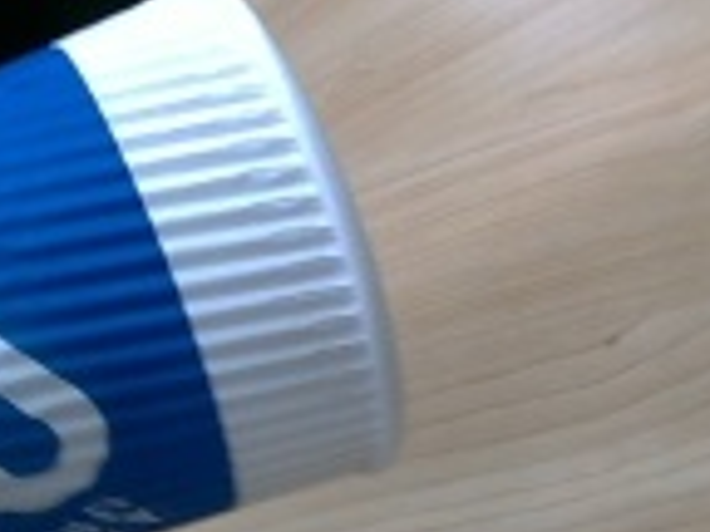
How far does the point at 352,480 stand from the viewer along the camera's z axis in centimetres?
26.8

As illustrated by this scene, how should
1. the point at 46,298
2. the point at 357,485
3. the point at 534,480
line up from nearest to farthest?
the point at 46,298, the point at 534,480, the point at 357,485

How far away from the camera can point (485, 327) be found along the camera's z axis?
0.888 ft

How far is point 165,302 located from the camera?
0.123 metres

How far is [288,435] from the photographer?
0.136 meters

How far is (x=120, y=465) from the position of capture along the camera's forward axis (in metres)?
0.128

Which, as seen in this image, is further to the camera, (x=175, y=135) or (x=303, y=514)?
(x=303, y=514)

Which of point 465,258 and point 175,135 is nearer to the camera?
point 175,135

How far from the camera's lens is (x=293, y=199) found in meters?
0.125

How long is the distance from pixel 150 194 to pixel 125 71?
1.7 cm

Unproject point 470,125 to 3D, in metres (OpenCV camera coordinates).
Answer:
(0.034, -0.043, 0.330)

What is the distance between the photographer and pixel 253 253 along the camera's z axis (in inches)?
4.91

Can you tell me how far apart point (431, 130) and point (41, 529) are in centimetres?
23.4

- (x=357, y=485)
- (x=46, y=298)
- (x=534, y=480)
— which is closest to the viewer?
(x=46, y=298)

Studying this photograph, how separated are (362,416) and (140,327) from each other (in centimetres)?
3.2

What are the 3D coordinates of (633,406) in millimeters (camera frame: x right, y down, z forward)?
(57, 29, 227)

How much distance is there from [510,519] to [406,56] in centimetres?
19.9

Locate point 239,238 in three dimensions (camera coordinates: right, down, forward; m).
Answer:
(-0.014, -0.003, 0.124)

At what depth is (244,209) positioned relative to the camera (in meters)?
0.124

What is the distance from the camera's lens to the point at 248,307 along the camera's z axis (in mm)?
126

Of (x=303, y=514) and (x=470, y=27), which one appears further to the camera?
(x=470, y=27)

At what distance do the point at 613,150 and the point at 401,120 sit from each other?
0.308 feet

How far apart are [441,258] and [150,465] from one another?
17.8 centimetres
